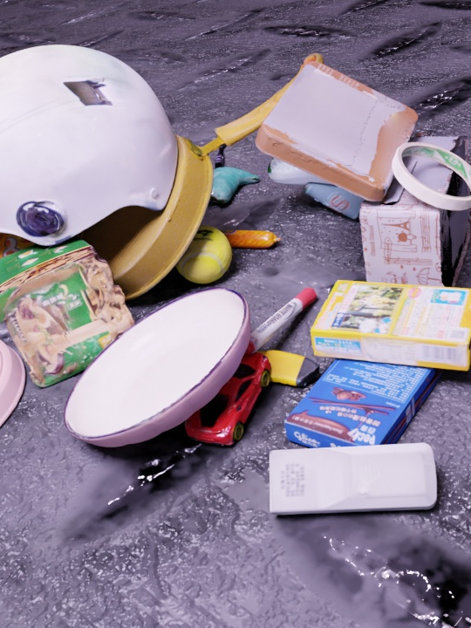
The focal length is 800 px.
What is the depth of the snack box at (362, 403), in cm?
69.5
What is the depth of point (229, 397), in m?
0.69
